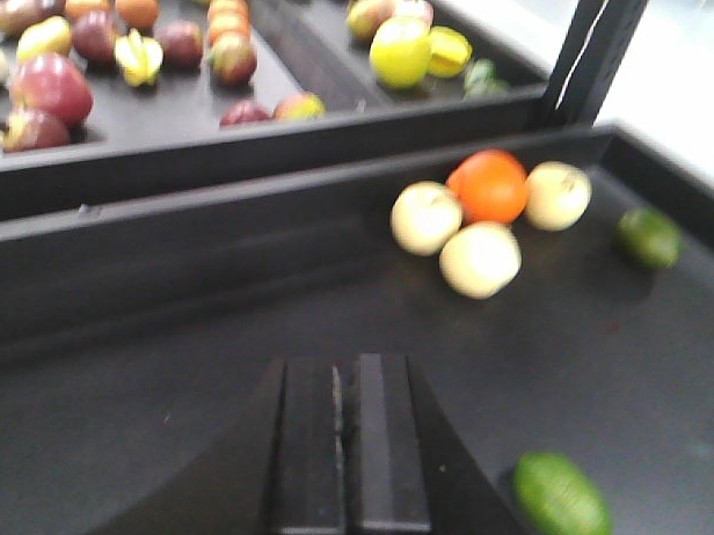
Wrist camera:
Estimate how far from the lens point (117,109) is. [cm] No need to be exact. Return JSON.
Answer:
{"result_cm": 84}
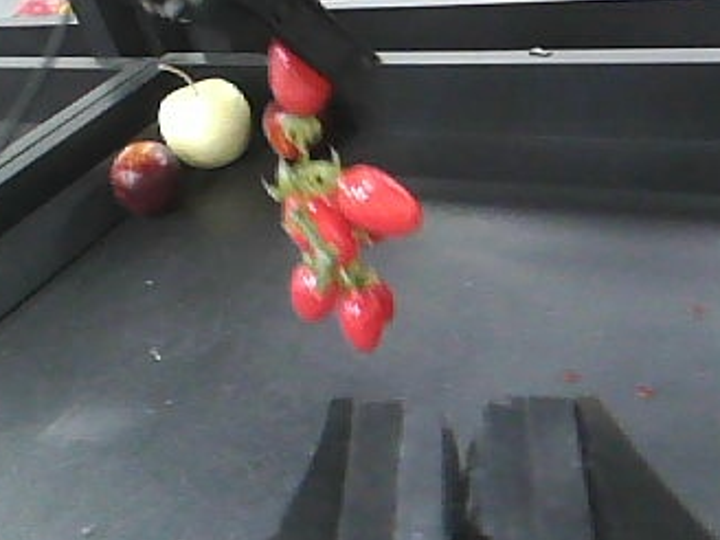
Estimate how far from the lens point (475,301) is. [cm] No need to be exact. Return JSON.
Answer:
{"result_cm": 73}
